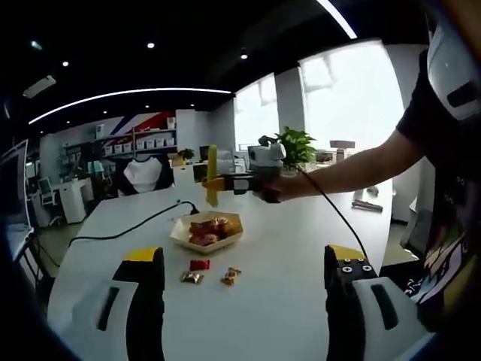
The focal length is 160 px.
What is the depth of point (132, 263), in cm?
7.4
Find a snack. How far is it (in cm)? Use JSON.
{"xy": [189, 277], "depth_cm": 24.8}
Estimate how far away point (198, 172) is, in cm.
288.6
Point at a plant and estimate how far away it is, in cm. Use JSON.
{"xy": [296, 141], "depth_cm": 94.3}
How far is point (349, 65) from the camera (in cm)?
152.9
